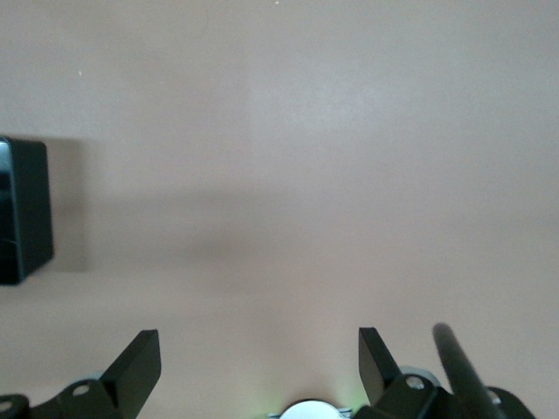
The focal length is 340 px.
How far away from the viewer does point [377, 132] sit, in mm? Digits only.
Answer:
617
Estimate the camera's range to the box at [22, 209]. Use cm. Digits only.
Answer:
52.4
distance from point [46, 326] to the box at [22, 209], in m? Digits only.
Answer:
0.274
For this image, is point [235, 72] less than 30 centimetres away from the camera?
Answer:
No.
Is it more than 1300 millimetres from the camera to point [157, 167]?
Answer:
No.
